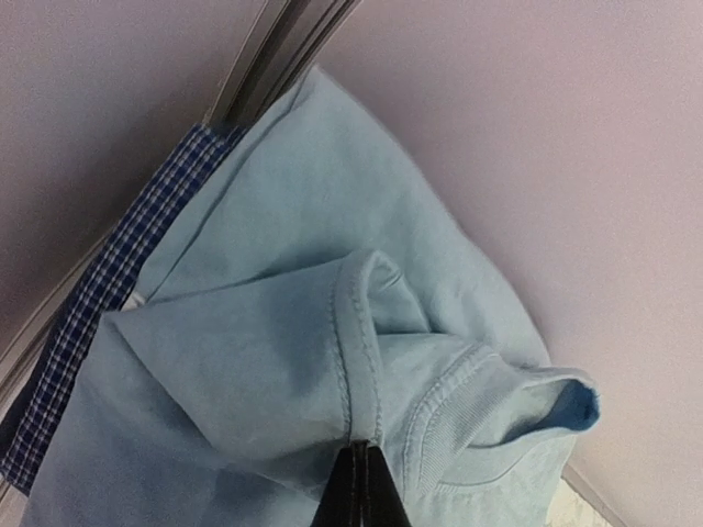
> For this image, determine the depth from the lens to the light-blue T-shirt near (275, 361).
It's roughly 0.098 meters from the lens.
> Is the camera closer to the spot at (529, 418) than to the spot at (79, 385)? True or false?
false
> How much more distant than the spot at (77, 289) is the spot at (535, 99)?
0.038 meters, approximately.
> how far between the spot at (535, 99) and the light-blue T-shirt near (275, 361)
Best guess: 0.155 meters.
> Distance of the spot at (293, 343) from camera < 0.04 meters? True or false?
false
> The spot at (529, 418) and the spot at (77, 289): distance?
Roughly 0.217 meters in a straight line.
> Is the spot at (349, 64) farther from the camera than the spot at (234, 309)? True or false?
true
